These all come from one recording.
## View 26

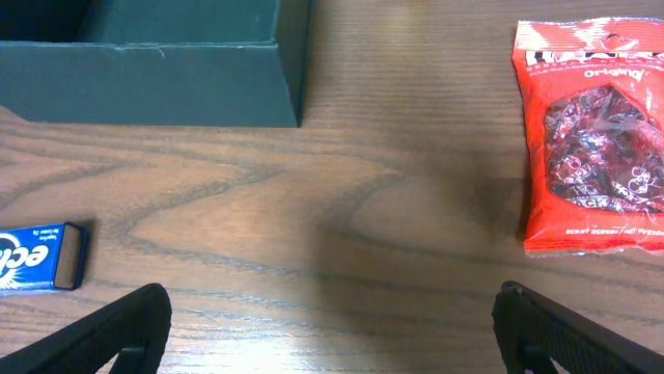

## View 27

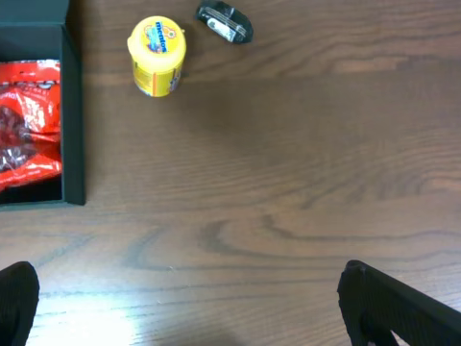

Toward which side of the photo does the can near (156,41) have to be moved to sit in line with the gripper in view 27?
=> right
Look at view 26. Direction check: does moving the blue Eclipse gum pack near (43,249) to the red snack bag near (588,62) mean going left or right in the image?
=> right
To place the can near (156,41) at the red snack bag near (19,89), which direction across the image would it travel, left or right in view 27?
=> left
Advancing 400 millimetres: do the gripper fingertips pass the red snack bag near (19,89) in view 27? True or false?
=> True
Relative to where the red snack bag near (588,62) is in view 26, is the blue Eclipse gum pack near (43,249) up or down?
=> down
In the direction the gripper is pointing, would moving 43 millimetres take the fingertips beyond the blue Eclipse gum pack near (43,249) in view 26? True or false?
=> False
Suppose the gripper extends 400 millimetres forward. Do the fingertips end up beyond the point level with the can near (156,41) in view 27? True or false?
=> True
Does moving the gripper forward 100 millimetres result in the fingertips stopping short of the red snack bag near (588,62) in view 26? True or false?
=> True
